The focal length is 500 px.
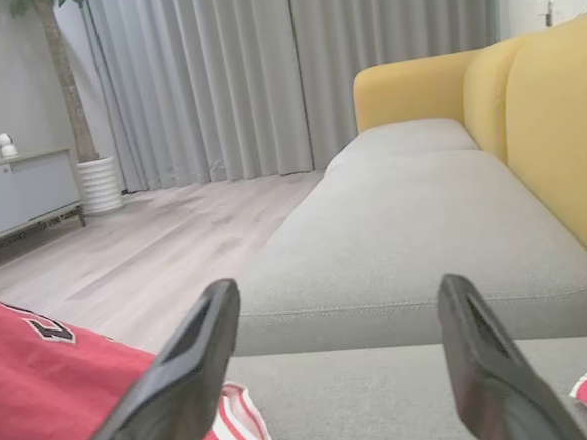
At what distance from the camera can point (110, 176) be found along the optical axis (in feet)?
11.62

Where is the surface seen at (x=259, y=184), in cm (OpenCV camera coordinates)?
(-24.5, -26.0, 372.0)

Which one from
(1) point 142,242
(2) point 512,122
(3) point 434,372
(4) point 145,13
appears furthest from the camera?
(4) point 145,13

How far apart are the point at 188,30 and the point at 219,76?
0.40 m

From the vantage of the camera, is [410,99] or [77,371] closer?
[77,371]

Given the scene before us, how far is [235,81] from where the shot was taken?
3.90m

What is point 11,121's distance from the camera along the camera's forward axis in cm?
324.0

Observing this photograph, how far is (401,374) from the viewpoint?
0.40m

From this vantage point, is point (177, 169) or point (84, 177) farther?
point (177, 169)

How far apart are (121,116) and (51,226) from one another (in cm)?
117.9

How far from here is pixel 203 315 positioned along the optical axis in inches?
3.90

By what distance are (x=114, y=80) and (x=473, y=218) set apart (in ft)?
12.66

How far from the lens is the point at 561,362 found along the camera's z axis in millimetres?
378

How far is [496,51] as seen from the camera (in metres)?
1.69

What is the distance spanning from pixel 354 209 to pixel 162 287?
107.3 cm

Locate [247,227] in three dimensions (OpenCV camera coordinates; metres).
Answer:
(-0.227, 0.040, 2.508)

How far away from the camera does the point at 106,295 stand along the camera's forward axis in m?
1.88

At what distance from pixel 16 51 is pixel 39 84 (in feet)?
0.78

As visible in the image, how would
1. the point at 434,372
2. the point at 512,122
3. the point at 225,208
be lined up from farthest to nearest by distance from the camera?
1. the point at 225,208
2. the point at 512,122
3. the point at 434,372

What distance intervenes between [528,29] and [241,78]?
2119 mm

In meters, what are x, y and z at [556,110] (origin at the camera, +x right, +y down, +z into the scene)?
(0.505, -0.213, 0.929)

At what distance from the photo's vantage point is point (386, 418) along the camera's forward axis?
0.34 metres

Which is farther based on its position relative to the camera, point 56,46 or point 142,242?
point 56,46
